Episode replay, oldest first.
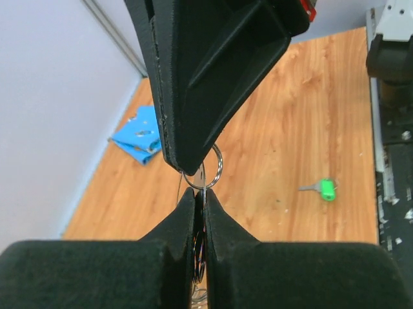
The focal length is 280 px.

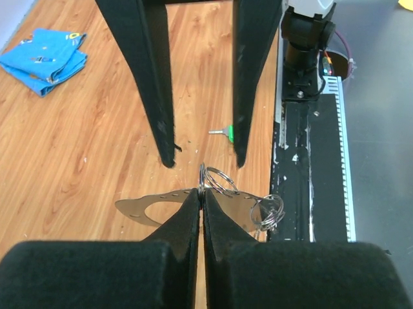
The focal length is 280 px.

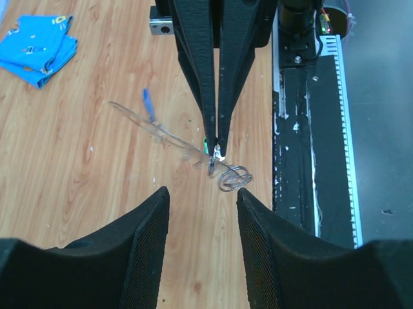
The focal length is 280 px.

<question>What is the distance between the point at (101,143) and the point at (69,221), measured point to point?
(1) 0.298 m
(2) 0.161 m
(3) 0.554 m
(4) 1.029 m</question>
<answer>(2) 0.161 m</answer>
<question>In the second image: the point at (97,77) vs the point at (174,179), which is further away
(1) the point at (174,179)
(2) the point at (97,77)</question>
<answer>(2) the point at (97,77)</answer>
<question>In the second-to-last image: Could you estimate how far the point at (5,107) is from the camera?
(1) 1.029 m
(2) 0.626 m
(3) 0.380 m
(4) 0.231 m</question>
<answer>(2) 0.626 m</answer>
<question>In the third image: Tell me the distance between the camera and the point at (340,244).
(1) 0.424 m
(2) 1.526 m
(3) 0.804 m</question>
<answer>(1) 0.424 m</answer>
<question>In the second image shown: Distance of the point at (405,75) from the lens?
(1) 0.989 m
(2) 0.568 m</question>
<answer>(2) 0.568 m</answer>
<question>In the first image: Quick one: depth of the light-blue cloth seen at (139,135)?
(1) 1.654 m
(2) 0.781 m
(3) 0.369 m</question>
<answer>(2) 0.781 m</answer>
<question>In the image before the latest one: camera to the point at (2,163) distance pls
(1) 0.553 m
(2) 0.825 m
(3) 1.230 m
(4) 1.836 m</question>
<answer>(1) 0.553 m</answer>
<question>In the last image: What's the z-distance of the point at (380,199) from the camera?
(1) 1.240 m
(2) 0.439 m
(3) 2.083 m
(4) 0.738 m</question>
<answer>(2) 0.439 m</answer>
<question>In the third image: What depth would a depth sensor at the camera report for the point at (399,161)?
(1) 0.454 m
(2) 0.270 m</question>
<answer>(1) 0.454 m</answer>
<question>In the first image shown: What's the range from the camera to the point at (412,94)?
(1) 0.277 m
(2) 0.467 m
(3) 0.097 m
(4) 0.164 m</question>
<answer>(2) 0.467 m</answer>
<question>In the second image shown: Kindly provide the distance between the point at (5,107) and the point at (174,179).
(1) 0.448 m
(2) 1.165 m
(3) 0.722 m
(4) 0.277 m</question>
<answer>(1) 0.448 m</answer>
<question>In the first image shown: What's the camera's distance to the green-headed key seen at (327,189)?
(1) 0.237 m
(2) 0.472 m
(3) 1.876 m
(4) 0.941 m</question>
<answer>(2) 0.472 m</answer>
